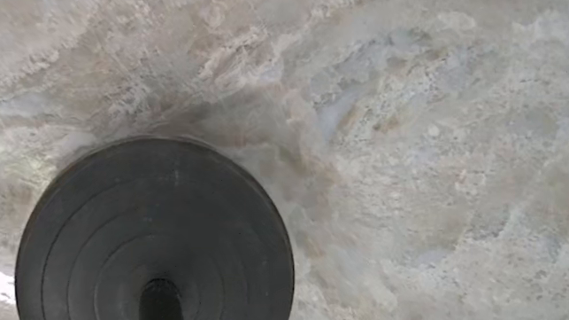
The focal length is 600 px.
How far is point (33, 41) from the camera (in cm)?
24.6
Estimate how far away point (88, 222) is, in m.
0.226
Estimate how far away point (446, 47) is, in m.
0.264
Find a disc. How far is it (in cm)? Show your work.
Pixel: (154, 208)
Edges: (16, 294), (291, 258)
Span in pixels = √((291 - 16)² + (294 - 258)²) = 277 px
Actual span ≈ 10.8 cm
Distance from the camera = focal length × actual span / span in pixels = 600 × 10.8 / 277 = 23.4 cm
